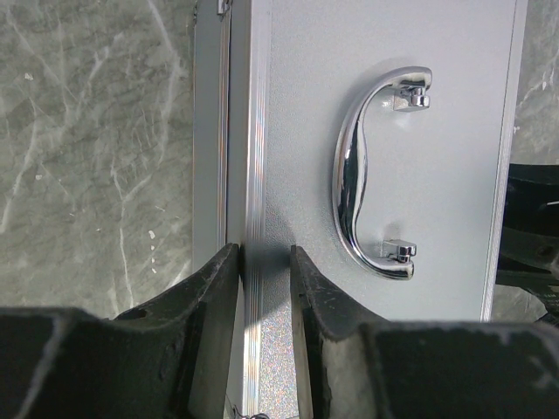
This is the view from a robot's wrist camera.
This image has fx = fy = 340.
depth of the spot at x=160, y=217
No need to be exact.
Around 11 inches
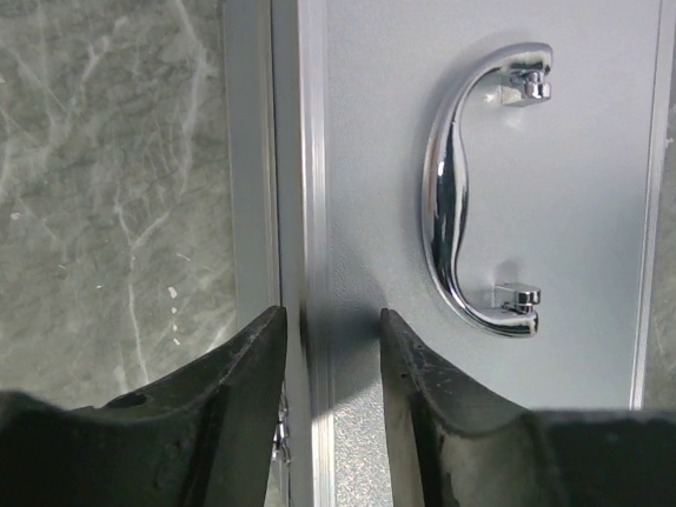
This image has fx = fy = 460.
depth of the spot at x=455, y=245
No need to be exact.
Around 6 inches
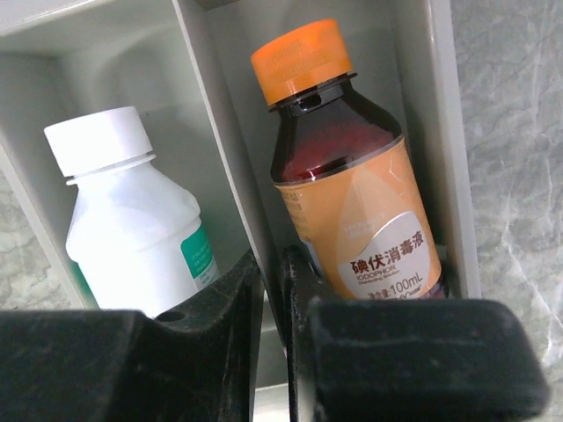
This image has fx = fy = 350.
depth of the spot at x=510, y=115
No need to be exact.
Around 5 inches
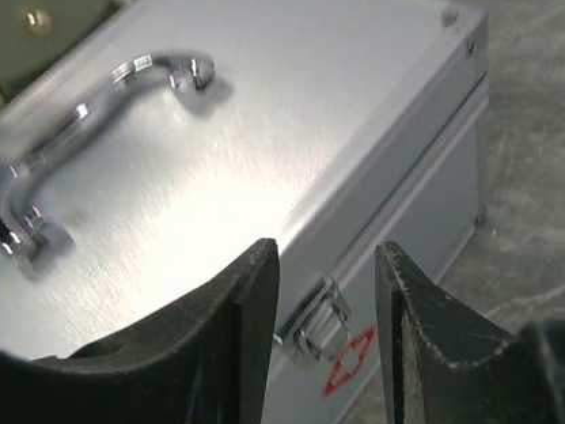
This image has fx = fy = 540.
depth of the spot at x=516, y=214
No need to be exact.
Around 12 inches
